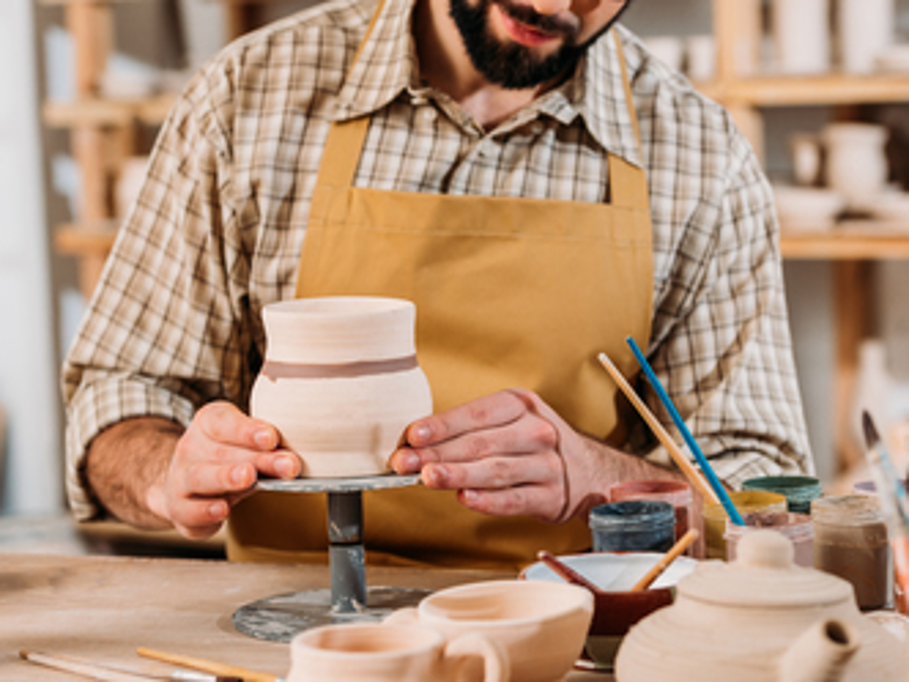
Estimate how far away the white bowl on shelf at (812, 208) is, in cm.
293.8
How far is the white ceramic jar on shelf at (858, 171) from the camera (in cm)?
293.4
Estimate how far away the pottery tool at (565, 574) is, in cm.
114.4
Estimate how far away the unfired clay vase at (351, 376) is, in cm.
117.5
